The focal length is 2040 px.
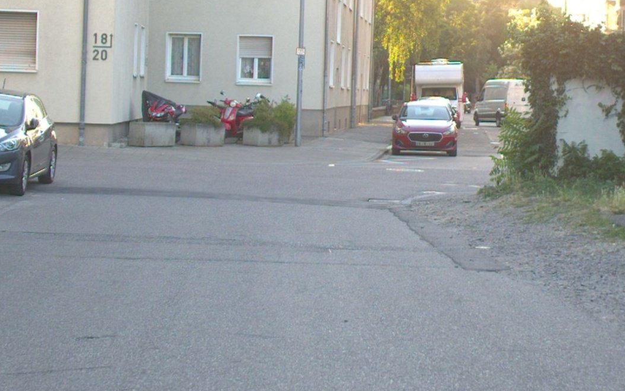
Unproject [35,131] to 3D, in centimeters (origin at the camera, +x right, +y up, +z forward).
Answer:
(-401, 92, 2957)

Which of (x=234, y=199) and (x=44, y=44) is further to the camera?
(x=44, y=44)

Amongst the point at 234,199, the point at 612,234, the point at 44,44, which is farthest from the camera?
the point at 44,44

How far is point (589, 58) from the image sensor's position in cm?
3088

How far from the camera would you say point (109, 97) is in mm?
49047

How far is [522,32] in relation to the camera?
32.0 metres

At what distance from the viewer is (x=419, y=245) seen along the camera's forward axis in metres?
22.4

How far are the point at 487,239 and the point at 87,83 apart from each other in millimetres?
26894

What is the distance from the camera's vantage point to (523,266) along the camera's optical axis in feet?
62.8

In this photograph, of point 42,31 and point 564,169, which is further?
point 42,31

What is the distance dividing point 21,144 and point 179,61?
120 feet

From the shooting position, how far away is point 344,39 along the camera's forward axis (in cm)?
6590

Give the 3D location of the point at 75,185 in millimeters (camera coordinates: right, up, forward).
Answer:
(-3658, 153, 31567)

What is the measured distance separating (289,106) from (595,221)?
3112 cm

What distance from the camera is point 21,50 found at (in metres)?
49.3

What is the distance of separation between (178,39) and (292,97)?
13.6ft

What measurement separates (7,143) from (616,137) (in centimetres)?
985

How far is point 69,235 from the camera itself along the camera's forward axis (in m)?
22.0

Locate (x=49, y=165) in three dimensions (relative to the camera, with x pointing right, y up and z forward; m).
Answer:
(-3.88, 0.45, 30.13)

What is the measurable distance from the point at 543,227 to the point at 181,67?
42403 mm

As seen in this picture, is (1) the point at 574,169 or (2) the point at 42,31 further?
(2) the point at 42,31

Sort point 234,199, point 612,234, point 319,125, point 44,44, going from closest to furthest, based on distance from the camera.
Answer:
point 612,234 < point 234,199 < point 44,44 < point 319,125

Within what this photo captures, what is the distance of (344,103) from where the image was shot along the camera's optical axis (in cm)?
6604
